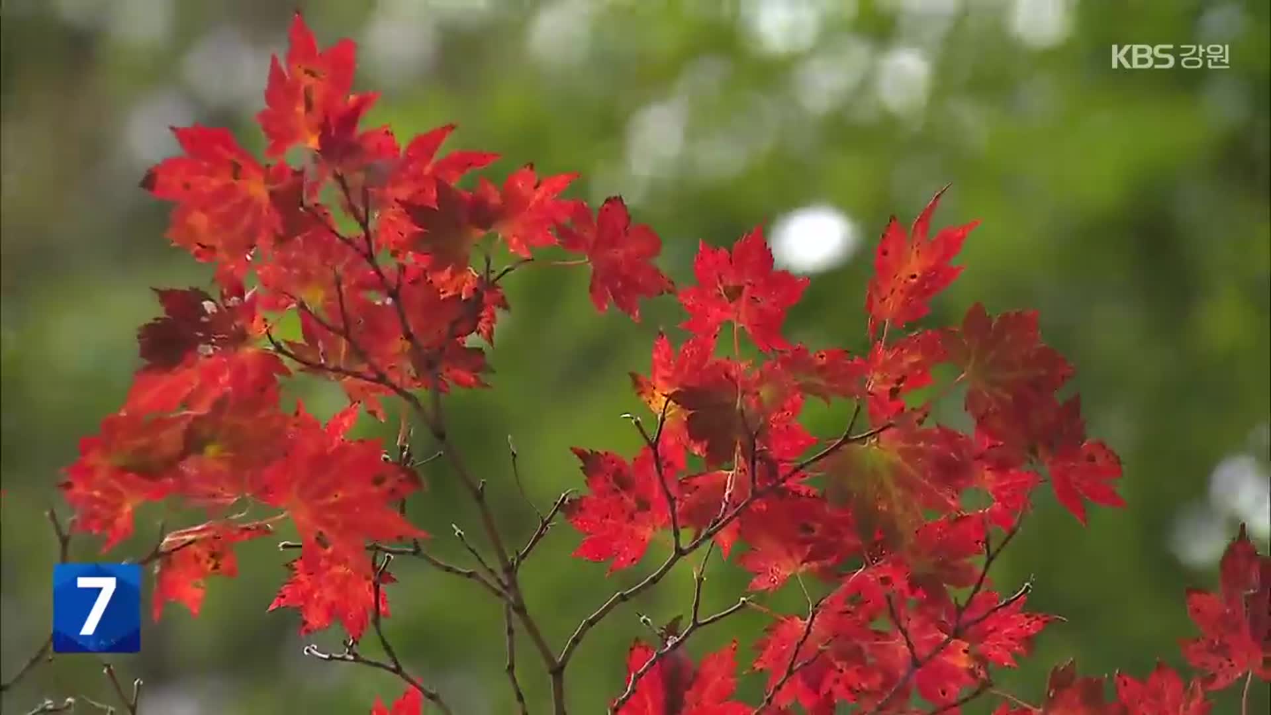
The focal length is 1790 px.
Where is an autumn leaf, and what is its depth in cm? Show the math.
Location: (338, 490)
Endpoints: (288, 435), (382, 539)
Apparent span = √((382 - 288)² + (539 - 435)²) = 140 px
Real span ≈ 6.5 cm
Distance from the camera = focal length × real span / apparent span = 1790 × 6.5 / 140 = 83.1 cm
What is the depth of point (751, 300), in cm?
89.3
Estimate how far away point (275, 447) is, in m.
0.828
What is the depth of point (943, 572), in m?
0.869
